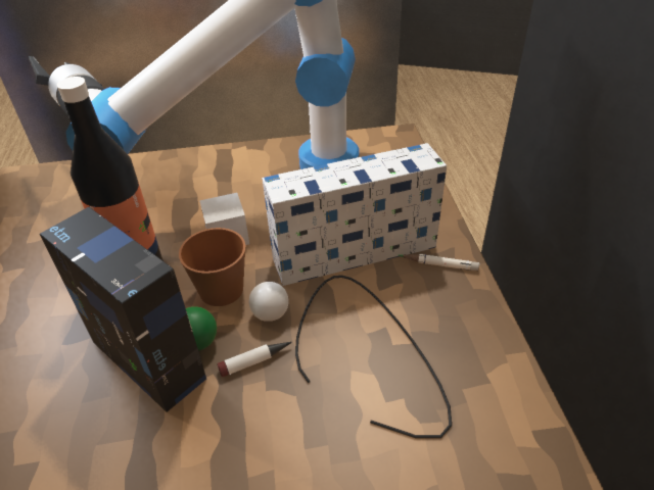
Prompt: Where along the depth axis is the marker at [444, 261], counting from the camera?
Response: Approximately 82.4 cm.

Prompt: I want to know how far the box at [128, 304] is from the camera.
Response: Somewhere near 54.5 cm.

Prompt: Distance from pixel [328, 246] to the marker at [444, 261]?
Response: Estimated: 17.3 cm.

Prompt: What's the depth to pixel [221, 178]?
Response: Approximately 101.6 cm.

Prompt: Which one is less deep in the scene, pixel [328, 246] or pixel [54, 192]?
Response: Pixel [328, 246], I think.

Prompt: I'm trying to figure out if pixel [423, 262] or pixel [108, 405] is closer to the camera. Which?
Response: Pixel [108, 405] is closer.

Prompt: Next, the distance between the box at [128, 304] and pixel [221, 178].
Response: Around 50.3 cm, point to point.

